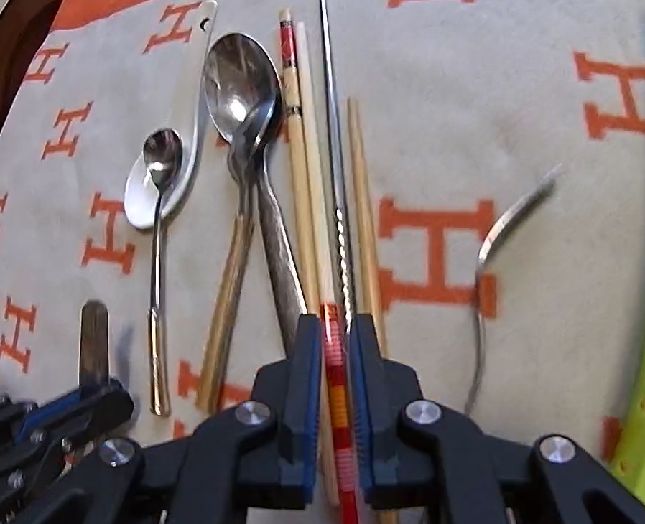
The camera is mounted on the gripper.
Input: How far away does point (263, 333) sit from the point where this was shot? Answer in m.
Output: Roughly 0.178m.
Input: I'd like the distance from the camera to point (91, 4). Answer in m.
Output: Roughly 0.322m.
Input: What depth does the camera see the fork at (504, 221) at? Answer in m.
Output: Roughly 0.152m.
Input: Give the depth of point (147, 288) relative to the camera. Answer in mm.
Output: Roughly 206mm.
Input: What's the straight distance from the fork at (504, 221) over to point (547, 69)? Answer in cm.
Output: Roughly 7.3cm.
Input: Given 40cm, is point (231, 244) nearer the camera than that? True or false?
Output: True.
